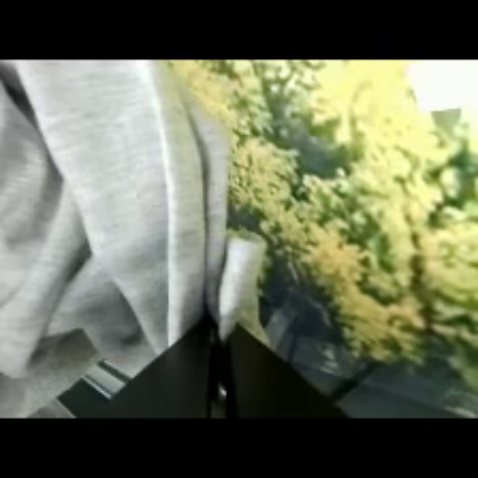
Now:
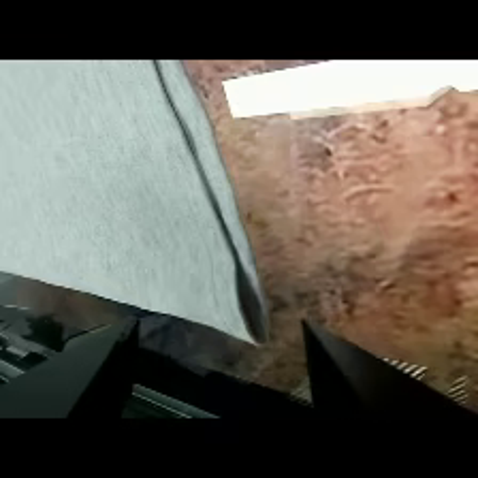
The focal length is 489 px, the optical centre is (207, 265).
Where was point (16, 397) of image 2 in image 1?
on the gripper
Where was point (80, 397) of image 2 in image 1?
on the gripper
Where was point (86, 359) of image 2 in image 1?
on the gripper
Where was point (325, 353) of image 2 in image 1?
on the gripper
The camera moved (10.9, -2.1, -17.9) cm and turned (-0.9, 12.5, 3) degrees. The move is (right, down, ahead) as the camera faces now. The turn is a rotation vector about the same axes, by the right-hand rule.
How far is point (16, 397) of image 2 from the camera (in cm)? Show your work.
In image 1: it moves with the camera, so can't triangulate
Depth by eye ≈ 10.5 cm
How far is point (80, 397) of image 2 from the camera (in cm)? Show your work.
In image 1: it moves with the camera, so can't triangulate
Depth by eye ≈ 11.5 cm
